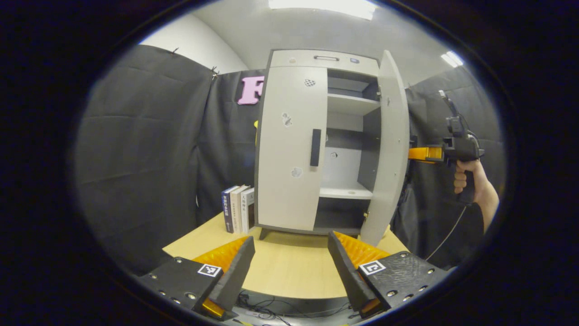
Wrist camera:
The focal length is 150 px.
Depth reading at the counter at (289, 266) (centimeters)? No need to be exact. Just the number.
50
Distance from camera: which is greater, the spot at (309, 260) or the spot at (250, 178)?
spot at (250, 178)
Give the depth of the spot at (339, 196) relative to the camera. (Unit: centimeters) No need to be exact. Just the number.
58
